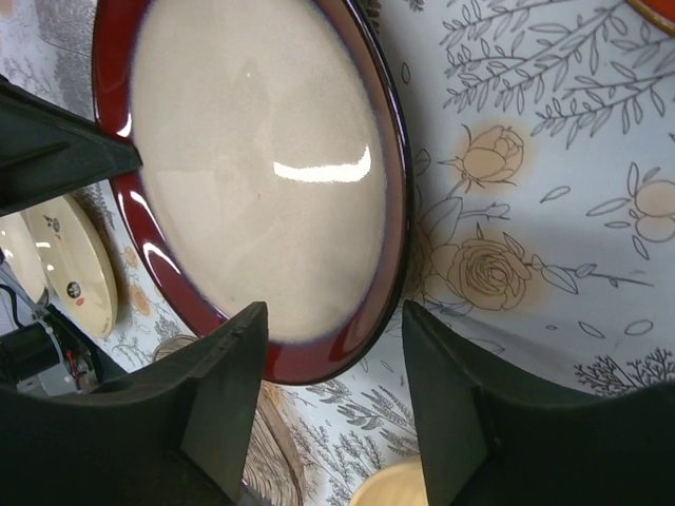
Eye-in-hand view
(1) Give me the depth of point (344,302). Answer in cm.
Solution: 17.3 centimetres, roughly.
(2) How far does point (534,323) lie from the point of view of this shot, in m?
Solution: Estimated at 0.136 metres.
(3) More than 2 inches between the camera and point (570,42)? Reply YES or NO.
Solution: YES.
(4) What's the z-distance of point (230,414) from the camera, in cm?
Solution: About 10.1 centimetres from the camera.
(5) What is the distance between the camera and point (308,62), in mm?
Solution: Approximately 147 millimetres.
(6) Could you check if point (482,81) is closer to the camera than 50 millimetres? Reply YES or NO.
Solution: NO.
